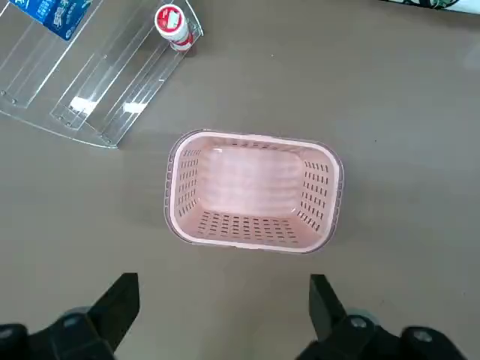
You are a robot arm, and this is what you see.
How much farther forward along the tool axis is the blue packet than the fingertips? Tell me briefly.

0.27 meters along the approach axis.

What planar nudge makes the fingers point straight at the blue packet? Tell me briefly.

Go 0.24 meters to the left and 0.25 meters up.

